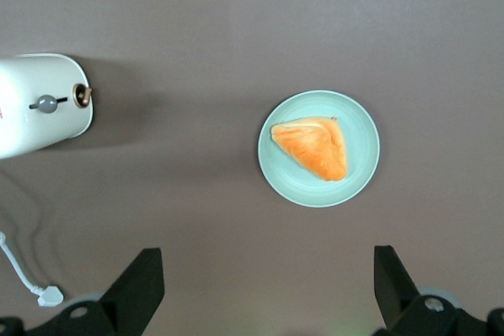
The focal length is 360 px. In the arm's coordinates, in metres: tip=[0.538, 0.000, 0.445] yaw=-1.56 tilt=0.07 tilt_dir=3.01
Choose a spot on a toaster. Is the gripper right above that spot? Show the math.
Toaster: at (35, 107)
Spot straight below the gripper: (292, 100)
Gap right in the picture ≈ -0.323 m
Gap up in the picture ≈ 0.017 m
Picture right, in the arm's axes = (cos(yaw), sin(yaw)) = (cos(-1.56), sin(-1.56)) = (0.011, -1.000)
Picture up, in the arm's axes = (-sin(yaw), cos(yaw)) = (1.000, 0.011)
Move = gap right · picture right + gap up · picture up = -0.323 · (0.011, -1.000) + 0.017 · (1.000, 0.011) = (0.013, 0.323) m
Target = tip + move = (0.538, 0.000) + (0.013, 0.323) = (0.551, 0.323) m
Length of the move = √(0.013² + 0.323²) = 0.323 m
Lined up (within 0.02 m)? 0.323 ≥ 0.02, so no
